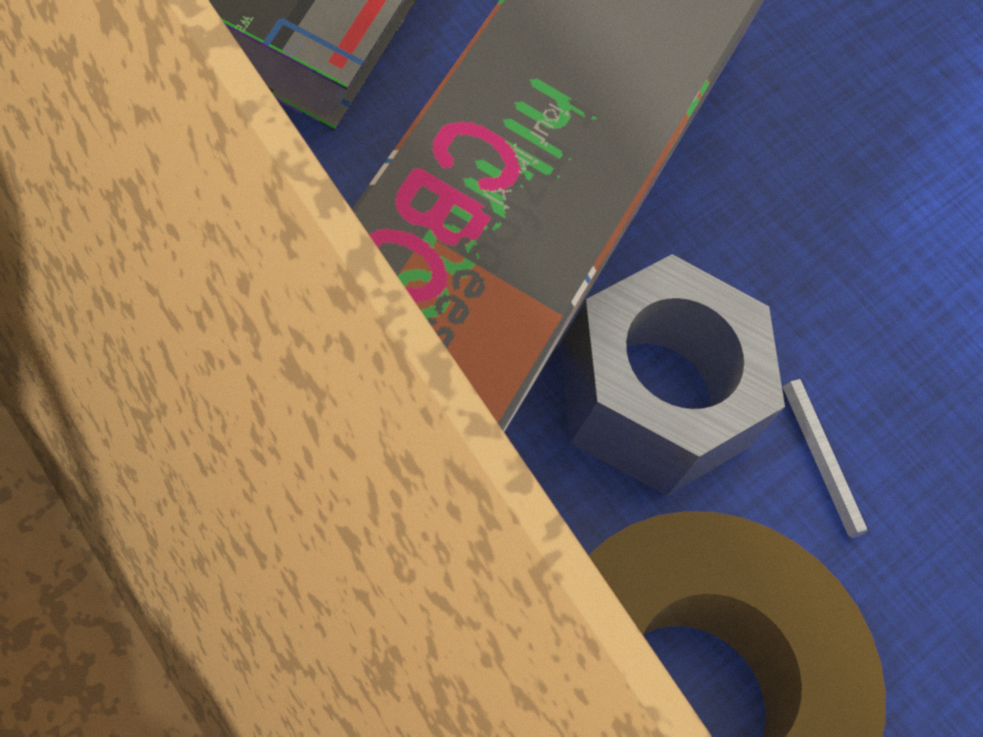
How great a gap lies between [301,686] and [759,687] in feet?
0.41

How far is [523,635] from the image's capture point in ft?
0.67

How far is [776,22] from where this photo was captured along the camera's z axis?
0.45 metres

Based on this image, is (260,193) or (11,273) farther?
(11,273)

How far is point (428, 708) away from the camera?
23.9 centimetres

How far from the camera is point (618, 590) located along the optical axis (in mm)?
358

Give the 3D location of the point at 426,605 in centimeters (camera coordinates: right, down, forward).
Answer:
(-0.7, 2.7, 22.4)

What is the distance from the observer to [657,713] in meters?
0.19

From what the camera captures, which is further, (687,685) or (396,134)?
(396,134)

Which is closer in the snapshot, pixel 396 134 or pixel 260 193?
pixel 260 193

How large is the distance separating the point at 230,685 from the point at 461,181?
9.0 centimetres

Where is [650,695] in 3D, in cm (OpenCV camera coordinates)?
(1.5, 3.2, 18.7)

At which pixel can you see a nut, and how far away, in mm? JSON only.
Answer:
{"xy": [690, 330], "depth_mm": 397}

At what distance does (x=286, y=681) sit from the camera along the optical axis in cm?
28.6

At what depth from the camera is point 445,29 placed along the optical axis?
0.43m

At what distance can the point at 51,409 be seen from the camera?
1.094 feet

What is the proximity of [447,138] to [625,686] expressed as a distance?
0.484 feet

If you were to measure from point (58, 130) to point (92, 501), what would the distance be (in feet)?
0.31
